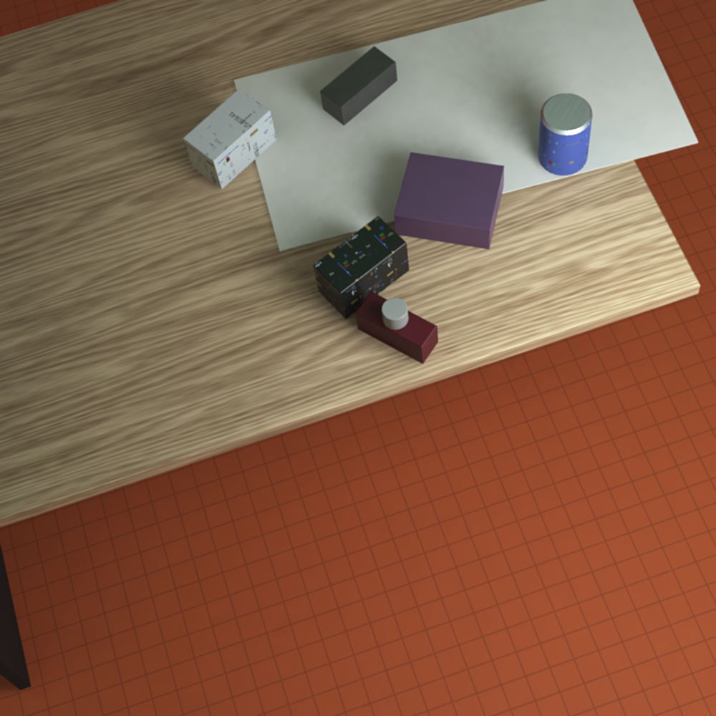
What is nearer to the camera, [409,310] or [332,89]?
[409,310]

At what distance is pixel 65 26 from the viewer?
2.244 m

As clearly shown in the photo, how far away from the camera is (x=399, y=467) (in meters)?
2.575

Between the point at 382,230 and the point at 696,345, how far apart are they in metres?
0.967

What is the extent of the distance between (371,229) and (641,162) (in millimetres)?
1111

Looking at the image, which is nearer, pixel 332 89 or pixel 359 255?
pixel 359 255

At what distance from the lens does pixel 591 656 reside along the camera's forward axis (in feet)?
7.817

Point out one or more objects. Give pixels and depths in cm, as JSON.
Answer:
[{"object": "block", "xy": [359, 85], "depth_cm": 207.6}]

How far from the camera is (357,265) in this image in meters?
1.897

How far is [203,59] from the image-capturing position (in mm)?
2188

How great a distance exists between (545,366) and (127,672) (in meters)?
0.978

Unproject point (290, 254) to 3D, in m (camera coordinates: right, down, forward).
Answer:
(-0.100, -0.153, 2.006)

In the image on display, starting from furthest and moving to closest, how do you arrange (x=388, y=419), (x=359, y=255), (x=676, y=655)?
(x=388, y=419) → (x=676, y=655) → (x=359, y=255)

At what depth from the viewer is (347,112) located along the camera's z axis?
6.831 ft

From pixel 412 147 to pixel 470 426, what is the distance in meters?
0.710

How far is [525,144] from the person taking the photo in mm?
2058

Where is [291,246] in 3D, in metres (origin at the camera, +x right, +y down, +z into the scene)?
(-0.099, -0.165, 2.009)

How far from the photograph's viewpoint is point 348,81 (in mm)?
2082
